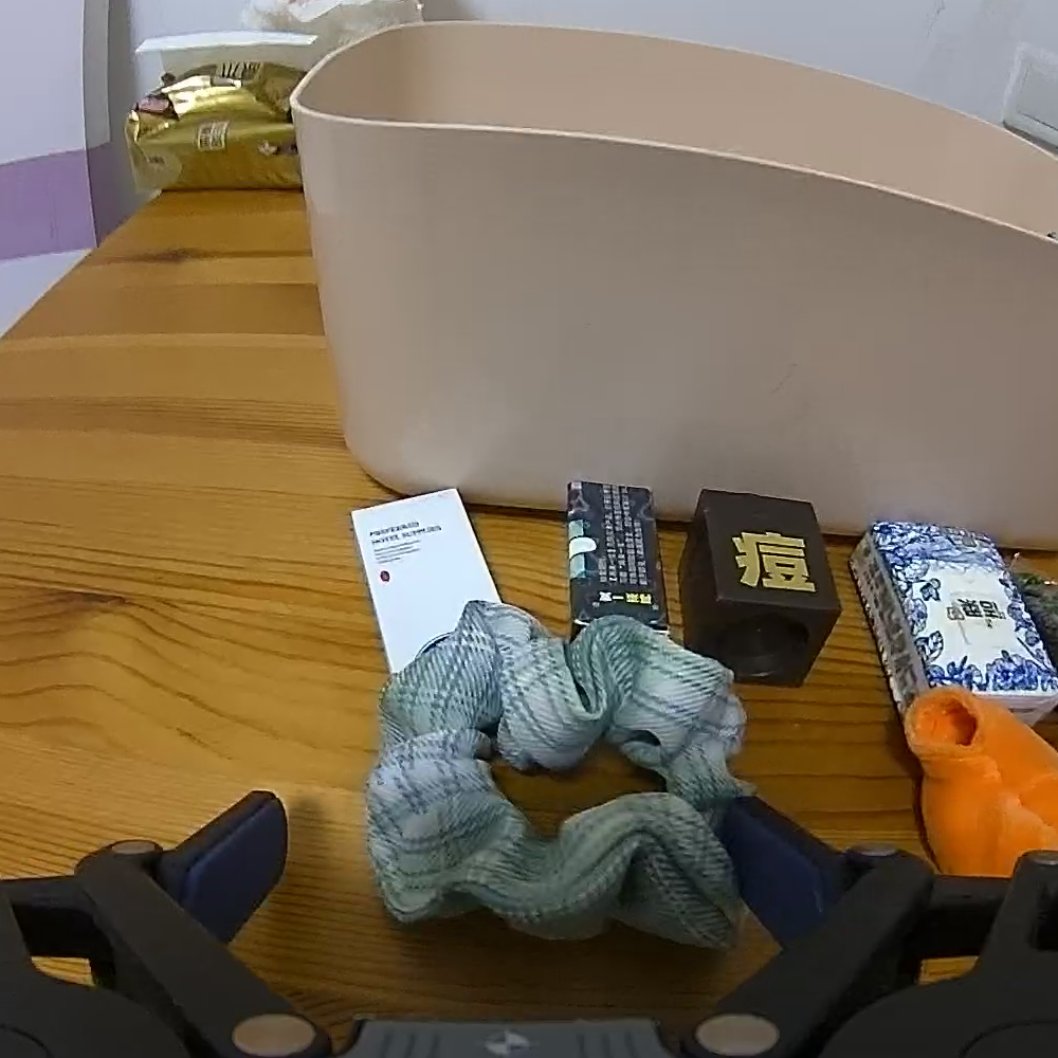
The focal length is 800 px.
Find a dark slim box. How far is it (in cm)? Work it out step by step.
Pixel: (616, 560)
Endpoints: (568, 559), (658, 556)
Size in pixels = sqrt((658 - 568)^2 + (559 - 556)^2) = 90 px
Real size ≈ 2.3 cm
Distance = focal length * real size / size in pixels = 800 * 2.3 / 90 = 20.4 cm
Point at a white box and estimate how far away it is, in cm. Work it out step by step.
Pixel: (416, 577)
Endpoints: (369, 592), (486, 561)
Size in pixels = sqrt((486 - 369)^2 + (592 - 561)^2) = 121 px
Real size ≈ 3.0 cm
Distance = focal length * real size / size in pixels = 800 * 3.0 / 121 = 19.8 cm
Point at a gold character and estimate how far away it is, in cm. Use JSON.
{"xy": [760, 587], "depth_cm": 18.0}
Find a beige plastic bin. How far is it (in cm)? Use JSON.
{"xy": [717, 328], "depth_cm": 17.1}
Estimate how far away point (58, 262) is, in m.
0.57
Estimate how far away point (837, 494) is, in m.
0.21
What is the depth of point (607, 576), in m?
0.19
